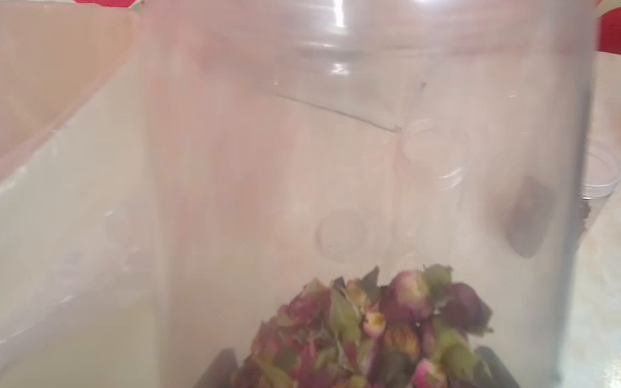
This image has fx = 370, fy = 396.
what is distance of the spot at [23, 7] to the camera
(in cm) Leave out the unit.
25.3

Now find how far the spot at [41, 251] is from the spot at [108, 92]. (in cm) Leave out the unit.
6.8

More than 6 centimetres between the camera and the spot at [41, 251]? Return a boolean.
true

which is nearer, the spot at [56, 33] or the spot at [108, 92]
spot at [108, 92]

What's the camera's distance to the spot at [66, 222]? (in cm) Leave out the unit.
15.5

